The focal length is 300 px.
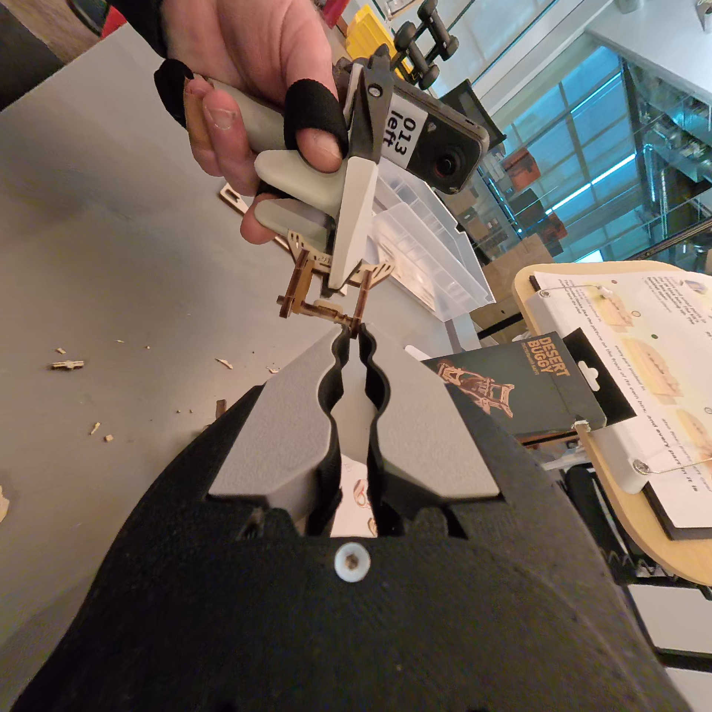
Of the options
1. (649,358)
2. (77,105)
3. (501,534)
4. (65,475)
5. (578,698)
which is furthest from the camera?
(649,358)

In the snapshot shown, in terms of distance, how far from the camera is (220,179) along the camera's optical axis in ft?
0.976

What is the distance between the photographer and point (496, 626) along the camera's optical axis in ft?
0.140

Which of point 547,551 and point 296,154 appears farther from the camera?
point 296,154

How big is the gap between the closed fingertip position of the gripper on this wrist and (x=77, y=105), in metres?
0.271

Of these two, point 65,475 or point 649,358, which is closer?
point 65,475

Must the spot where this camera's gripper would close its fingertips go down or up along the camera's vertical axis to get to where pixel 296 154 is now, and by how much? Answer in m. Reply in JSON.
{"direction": "up", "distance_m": 0.088}

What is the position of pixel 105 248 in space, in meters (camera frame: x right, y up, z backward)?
(-0.157, 0.067, -0.188)

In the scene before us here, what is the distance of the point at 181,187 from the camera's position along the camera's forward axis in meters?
0.256

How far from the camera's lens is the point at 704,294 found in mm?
361

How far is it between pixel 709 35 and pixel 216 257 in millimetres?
4839

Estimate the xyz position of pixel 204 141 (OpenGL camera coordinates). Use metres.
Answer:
(-0.086, 0.121, -0.169)

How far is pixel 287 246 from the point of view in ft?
1.061

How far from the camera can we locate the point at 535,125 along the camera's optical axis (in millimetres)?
4409

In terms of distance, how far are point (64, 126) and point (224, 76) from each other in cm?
12.9

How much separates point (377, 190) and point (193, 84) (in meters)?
0.478

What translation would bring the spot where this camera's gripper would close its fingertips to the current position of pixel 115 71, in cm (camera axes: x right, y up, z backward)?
(-20.9, 23.2, -10.7)

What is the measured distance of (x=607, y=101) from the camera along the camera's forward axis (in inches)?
164.17

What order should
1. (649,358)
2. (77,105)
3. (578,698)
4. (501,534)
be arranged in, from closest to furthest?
(578,698) → (501,534) → (77,105) → (649,358)

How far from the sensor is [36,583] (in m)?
0.115

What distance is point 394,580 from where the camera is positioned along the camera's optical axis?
4.7 cm

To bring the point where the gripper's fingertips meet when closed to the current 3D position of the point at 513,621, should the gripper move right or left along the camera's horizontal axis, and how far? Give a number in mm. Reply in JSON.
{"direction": "right", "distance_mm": 22}

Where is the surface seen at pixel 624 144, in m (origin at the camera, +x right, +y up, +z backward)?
(4.131, 3.257, -4.599)

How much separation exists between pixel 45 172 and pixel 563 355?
408 millimetres

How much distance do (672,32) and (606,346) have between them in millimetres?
4856

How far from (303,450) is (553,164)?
6.509 metres

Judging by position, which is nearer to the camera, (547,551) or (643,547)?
(547,551)
